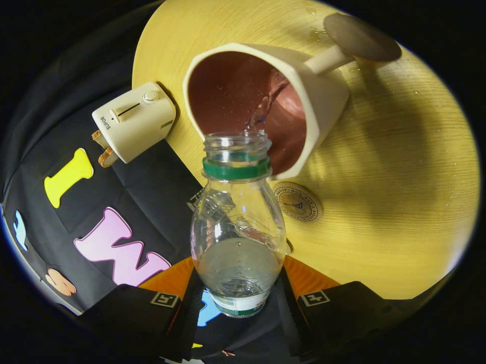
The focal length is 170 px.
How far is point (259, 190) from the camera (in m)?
0.078
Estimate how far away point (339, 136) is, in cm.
14.0
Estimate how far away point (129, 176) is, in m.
0.524
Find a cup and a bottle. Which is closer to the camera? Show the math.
Cup: at (268, 105), depth ≈ 13.6 cm
Bottle: at (237, 237), depth ≈ 7.6 cm
Compare the depths: 7.6 < 13.6
Closer to the camera: bottle
